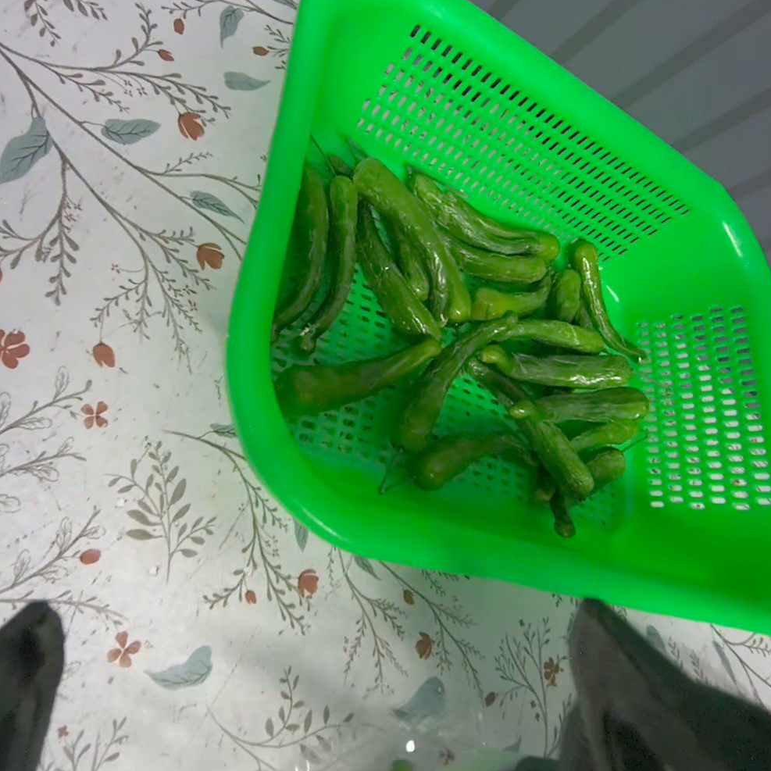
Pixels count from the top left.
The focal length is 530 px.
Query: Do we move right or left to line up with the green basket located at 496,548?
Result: Right
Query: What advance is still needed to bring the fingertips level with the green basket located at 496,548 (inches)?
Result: 3.1 inches
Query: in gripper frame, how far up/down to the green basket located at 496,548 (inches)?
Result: Down: 2.8 inches
